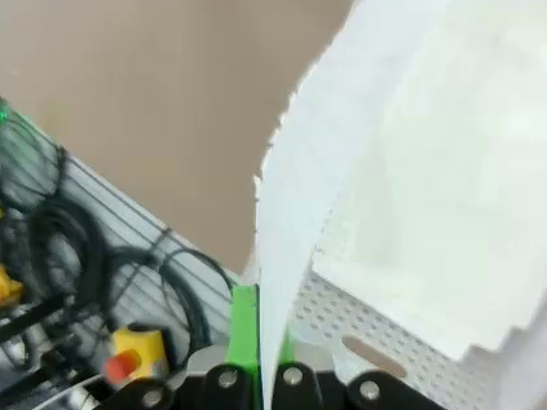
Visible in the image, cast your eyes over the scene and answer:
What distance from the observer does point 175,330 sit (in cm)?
68.4

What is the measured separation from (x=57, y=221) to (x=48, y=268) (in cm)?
11.4

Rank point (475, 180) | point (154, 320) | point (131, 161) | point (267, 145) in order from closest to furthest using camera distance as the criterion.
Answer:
1. point (475, 180)
2. point (267, 145)
3. point (131, 161)
4. point (154, 320)

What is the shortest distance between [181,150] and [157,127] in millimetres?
36

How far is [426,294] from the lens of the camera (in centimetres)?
33.7

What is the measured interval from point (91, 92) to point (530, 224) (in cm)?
43.2

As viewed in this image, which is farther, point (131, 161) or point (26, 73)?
point (26, 73)

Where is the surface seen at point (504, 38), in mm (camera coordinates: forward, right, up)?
(270, 151, 111)

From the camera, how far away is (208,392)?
0.334ft

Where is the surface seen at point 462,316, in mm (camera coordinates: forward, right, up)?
(327, 141, -84)

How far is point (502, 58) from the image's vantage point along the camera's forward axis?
274 mm

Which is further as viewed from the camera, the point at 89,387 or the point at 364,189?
the point at 89,387

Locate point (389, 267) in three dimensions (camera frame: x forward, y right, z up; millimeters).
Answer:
(347, 88, -47)

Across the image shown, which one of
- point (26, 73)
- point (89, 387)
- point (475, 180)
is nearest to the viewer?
point (475, 180)

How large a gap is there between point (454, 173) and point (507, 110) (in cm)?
5.8

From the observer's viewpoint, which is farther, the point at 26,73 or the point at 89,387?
the point at 89,387

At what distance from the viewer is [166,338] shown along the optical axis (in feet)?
2.289

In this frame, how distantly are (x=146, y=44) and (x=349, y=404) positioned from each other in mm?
398

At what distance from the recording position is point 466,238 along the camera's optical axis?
1.035ft

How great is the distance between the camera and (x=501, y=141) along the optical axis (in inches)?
11.38

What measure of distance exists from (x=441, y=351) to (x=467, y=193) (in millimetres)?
126

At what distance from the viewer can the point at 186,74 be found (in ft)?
1.322

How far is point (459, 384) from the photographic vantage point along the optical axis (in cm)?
33.1
